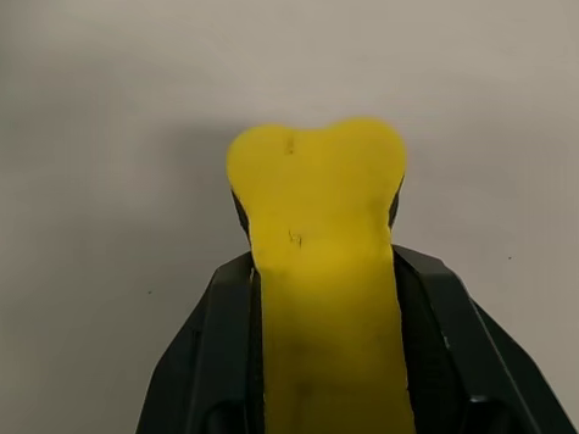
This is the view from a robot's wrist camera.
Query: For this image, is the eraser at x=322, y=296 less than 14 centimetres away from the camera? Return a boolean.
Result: true
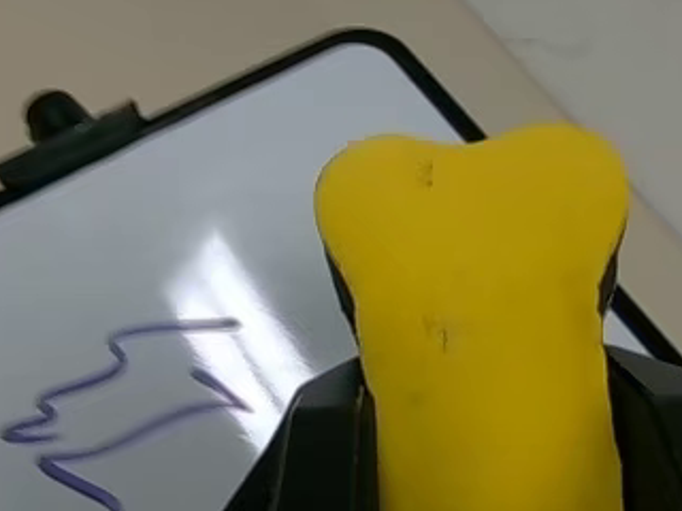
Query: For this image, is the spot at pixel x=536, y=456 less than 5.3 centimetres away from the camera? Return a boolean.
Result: false
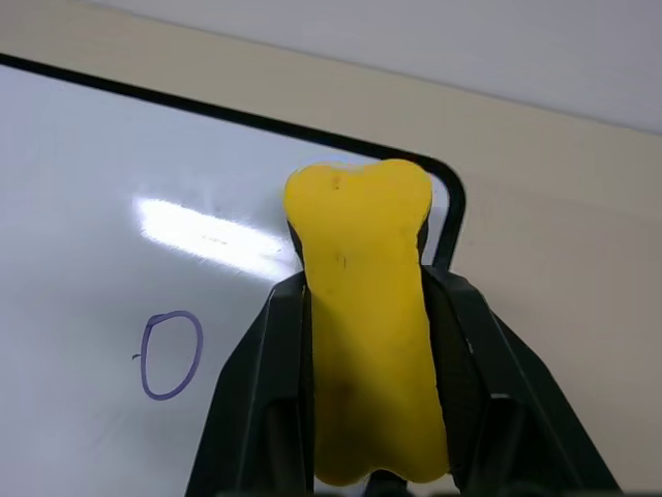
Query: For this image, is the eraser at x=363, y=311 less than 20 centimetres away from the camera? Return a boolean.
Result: true
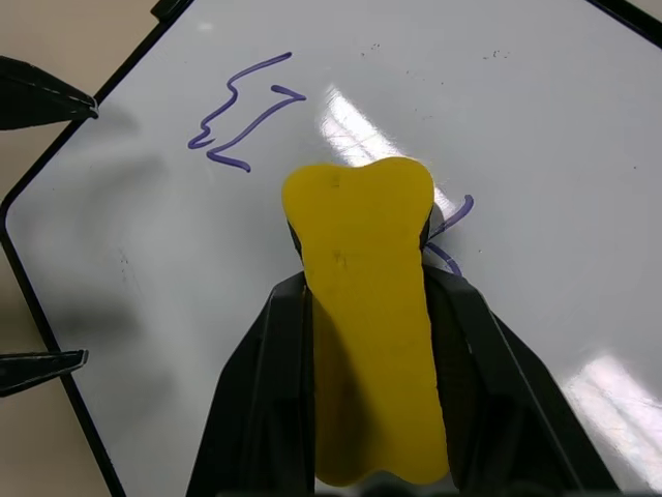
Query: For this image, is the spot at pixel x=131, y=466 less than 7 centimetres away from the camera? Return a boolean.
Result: false
